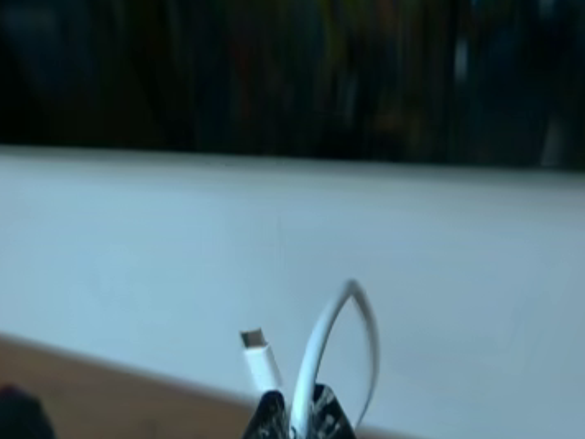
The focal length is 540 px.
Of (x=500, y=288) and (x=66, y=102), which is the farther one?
(x=66, y=102)

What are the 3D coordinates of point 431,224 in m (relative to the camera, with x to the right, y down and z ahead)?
(0.162, 0.006, 0.627)

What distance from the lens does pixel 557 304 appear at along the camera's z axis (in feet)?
1.96

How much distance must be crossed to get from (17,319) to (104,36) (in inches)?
22.56

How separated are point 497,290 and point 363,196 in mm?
190

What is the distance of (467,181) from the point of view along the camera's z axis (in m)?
0.61

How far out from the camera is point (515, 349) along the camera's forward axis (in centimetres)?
63.4

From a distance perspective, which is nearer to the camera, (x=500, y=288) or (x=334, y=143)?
(x=500, y=288)

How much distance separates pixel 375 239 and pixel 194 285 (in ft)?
1.00

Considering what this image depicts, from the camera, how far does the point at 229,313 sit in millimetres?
805

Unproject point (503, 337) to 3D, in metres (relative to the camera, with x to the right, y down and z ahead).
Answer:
(0.253, 0.142, 0.635)

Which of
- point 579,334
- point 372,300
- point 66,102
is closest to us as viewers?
point 579,334

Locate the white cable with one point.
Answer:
[317,347]

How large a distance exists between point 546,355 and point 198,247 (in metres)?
0.48

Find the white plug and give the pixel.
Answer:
[253,355]

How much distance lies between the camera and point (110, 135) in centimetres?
99.6

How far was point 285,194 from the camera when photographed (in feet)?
2.28

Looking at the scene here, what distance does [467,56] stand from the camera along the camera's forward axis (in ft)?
3.00

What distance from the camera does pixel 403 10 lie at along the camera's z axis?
0.85m
